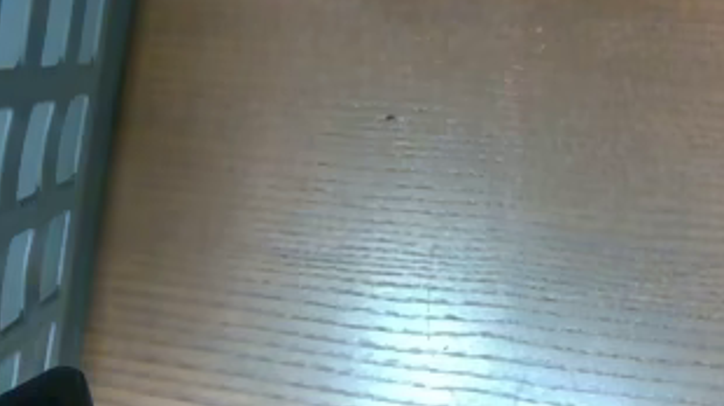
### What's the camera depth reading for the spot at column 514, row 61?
It's roughly 25.9 cm from the lens.

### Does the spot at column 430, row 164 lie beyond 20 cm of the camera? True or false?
True.

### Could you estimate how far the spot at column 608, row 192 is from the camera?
Roughly 26.1 cm from the viewpoint.

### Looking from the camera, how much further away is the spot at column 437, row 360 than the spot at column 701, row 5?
The gap is 3.9 cm.

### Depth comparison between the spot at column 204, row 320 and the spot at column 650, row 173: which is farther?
That would be the spot at column 204, row 320.

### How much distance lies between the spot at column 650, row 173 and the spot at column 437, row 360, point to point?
Looks like 10.3 cm.

